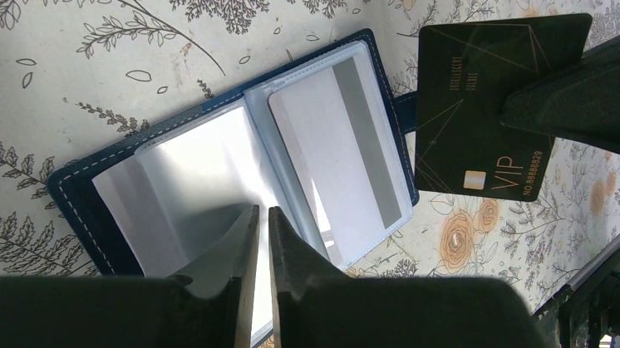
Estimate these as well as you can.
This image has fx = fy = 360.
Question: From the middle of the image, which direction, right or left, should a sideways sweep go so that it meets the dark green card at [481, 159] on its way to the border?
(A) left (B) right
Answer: (B)

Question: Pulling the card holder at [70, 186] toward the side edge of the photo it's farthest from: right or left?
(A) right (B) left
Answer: (A)

